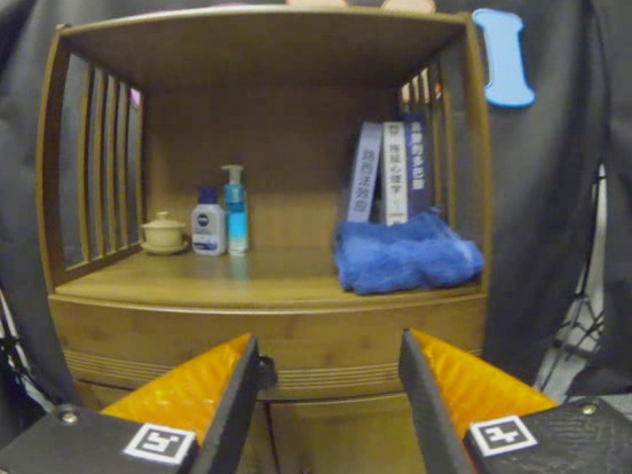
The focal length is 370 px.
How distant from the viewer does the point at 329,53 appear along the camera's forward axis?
529 mm

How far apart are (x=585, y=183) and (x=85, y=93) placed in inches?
49.36

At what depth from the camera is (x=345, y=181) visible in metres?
0.698

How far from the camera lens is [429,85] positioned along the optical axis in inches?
21.64

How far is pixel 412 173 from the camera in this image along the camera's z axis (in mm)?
585

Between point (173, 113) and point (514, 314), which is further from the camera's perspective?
point (514, 314)

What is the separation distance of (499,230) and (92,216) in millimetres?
889

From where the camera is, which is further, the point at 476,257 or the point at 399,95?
the point at 399,95

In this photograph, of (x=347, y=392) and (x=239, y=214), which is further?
(x=239, y=214)

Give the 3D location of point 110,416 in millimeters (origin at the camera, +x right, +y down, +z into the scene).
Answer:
(-52, 55, 75)

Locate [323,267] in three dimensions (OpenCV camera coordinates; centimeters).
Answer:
(1.1, 5.4, 57.6)

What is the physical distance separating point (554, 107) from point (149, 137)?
1.019 m

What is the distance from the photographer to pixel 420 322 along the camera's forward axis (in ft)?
1.358

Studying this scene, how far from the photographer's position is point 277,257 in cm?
65.0

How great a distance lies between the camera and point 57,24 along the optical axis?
63.4cm

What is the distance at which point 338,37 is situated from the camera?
0.461 m

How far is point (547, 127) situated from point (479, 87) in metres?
0.595

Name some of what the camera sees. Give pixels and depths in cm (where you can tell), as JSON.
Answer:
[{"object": "rumpled blue cloth", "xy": [407, 259], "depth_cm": 41.3}, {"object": "taller blue pump bottle", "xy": [235, 208], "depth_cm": 67.7}, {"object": "small dark knob", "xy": [266, 366]}, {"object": "counter", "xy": [229, 279], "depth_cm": 50.2}, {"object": "small cream lidded cup", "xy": [164, 234], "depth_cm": 64.5}]
